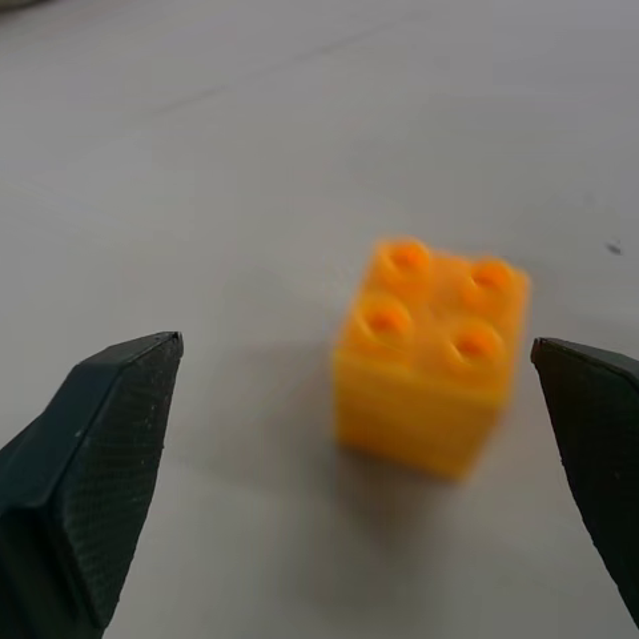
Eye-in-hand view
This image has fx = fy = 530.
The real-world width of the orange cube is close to 0.033 metres.
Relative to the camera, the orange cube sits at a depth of 0.102 metres.
